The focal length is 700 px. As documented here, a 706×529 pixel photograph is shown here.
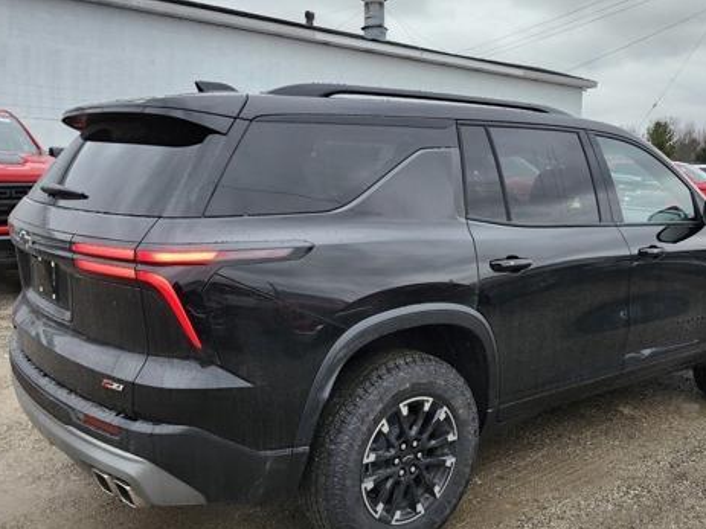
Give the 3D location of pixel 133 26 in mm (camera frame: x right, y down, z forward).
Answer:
(-4183, -4543, 13818)

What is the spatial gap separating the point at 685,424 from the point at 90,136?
142 inches

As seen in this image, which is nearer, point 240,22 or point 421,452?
point 421,452

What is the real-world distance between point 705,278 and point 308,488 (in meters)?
2.68

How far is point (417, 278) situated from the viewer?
2644 mm

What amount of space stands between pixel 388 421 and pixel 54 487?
1.81m

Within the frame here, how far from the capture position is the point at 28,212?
302 centimetres

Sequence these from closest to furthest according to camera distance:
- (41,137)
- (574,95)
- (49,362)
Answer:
(49,362)
(41,137)
(574,95)

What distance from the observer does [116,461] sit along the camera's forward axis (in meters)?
2.31

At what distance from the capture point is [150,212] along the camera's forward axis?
2.36m

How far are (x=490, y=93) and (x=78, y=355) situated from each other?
19.7 m

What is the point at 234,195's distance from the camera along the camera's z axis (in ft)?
7.71

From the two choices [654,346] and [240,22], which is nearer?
[654,346]

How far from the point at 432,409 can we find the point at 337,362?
526 mm

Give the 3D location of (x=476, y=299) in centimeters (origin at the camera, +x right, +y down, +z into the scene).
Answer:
(51, 14, 283)

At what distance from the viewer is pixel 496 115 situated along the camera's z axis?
320cm

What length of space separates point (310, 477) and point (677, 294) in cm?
238

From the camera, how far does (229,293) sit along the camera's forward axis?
87.9 inches

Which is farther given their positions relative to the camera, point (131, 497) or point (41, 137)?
point (41, 137)

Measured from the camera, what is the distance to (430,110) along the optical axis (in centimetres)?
296

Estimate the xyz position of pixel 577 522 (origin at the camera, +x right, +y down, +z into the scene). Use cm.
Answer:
(99, 113, 297)

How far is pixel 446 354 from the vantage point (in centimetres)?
295

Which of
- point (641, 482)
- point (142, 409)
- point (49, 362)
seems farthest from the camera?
point (641, 482)
